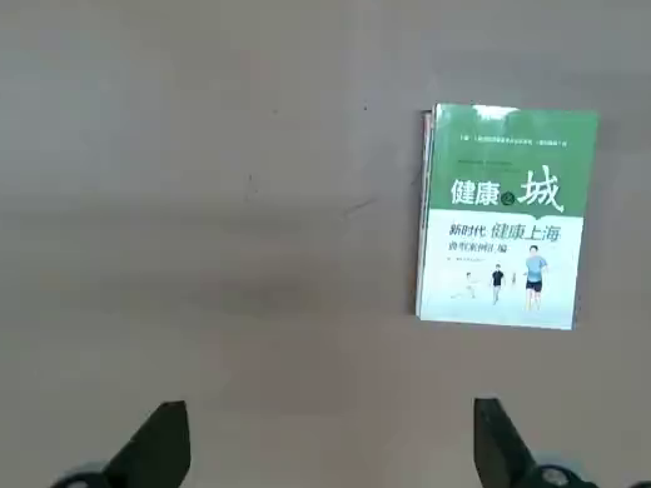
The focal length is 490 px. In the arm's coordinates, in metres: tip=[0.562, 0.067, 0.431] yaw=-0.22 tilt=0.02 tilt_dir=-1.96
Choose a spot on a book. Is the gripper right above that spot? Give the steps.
Book: at (506, 170)
Where the gripper would land: (357, 229)
Offset right in the picture ≈ 0.162 m
Offset up in the picture ≈ 0.069 m
Picture right, in the arm's axes = (cos(yaw), sin(yaw)) = (cos(-0.22), sin(-0.22)) = (0.976, -0.218)
Picture up, in the arm's axes = (-sin(yaw), cos(yaw)) = (0.218, 0.976)
Move = offset right · picture right + offset up · picture up = 0.162 · (0.976, -0.218) + 0.069 · (0.218, 0.976) = (0.173, 0.032) m
Target = tip + move = (0.562, 0.067) + (0.173, 0.032) = (0.735, 0.099) m
Distance to move = √(0.173² + 0.032²) = 0.176 m
Lined up (within 0.02 m)? 0.176 ≥ 0.02, so no
